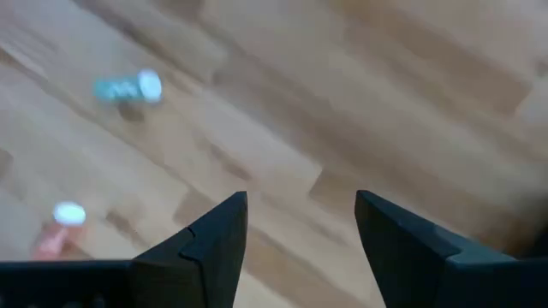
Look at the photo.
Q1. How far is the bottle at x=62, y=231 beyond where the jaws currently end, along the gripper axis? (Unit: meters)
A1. Roughly 0.151 m.

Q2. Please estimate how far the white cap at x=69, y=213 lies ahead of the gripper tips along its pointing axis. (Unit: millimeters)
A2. Roughly 150 mm.

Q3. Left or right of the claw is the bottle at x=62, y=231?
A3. Left.

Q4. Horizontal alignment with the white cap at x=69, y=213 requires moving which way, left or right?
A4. Left.

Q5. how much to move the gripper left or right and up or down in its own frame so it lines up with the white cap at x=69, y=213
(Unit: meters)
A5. Left: 0.230 m, then down: 0.103 m.

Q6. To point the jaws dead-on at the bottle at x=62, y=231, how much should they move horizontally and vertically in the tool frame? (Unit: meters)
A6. Left: 0.246 m, then down: 0.126 m.

